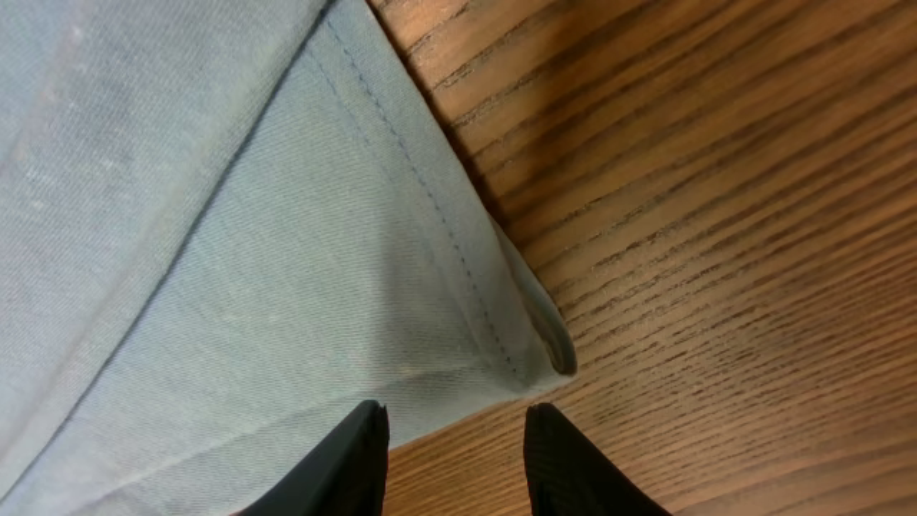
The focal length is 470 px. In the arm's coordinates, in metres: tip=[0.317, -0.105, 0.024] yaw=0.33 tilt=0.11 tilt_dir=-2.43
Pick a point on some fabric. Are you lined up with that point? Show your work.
Fabric: pixel (260, 277)
Where the gripper would land: (465, 339)
Error right in the image ≈ -0.056 m
Error up in the image ≈ 0.013 m
Image right, in the arm's axes = (cos(yaw), sin(yaw)) = (cos(0.33), sin(0.33)) = (0.946, 0.324)
Image up, in the arm's axes = (-sin(yaw), cos(yaw)) = (-0.324, 0.946)
Move = error right × image right + error up × image up = -0.056 × (0.946, 0.324) + 0.013 × (-0.324, 0.946) = (-0.057, -0.006) m
Goal = tip + move = (0.317, -0.105) + (-0.057, -0.006) = (0.260, -0.111) m
Length of the move = √((-0.057)² + (-0.006)²) = 0.057 m
Lined up (within 0.02 m)? 0.057 ≥ 0.02, so no
